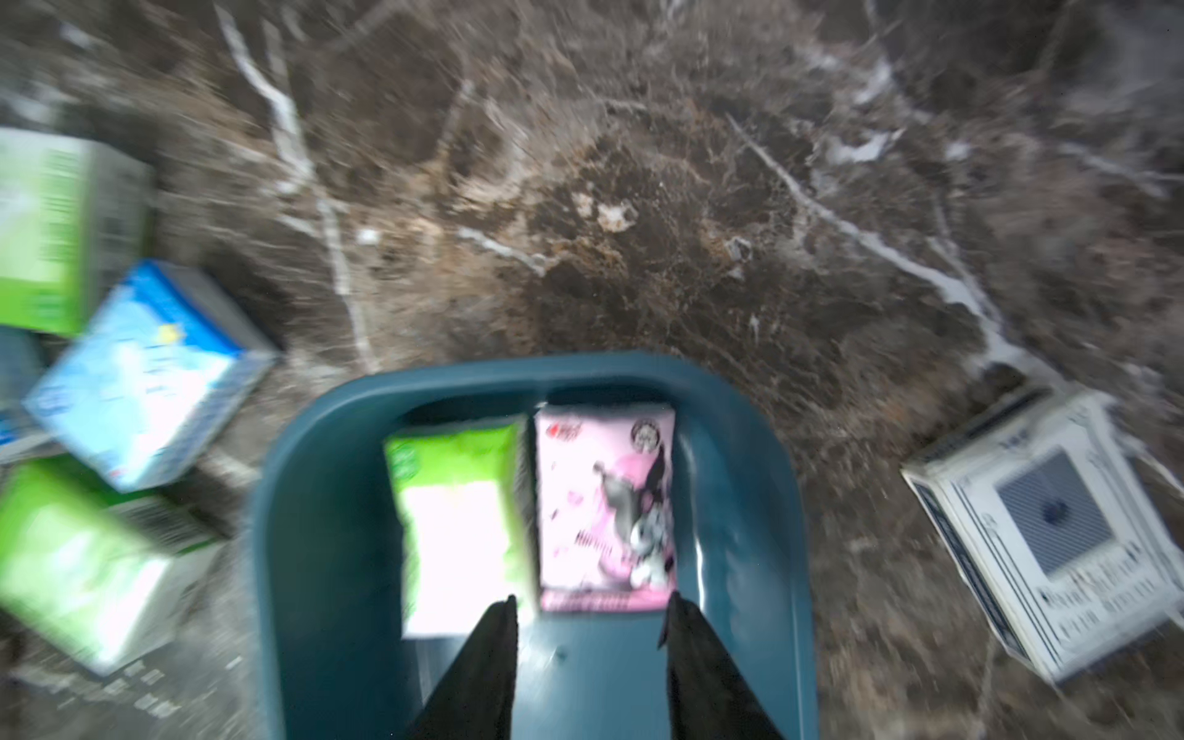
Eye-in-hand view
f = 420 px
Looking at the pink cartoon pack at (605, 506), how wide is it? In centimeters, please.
About 5.0 cm, judging by the image.

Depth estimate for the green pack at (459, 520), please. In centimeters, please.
I'd estimate 15.1 cm.

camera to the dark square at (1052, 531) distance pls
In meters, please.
The camera is 0.159 m from the dark square at (1052, 531).

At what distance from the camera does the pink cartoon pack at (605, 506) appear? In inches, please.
The pink cartoon pack at (605, 506) sits about 5.9 in away.

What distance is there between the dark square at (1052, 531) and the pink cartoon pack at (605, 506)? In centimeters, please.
Close to 17.3 cm.

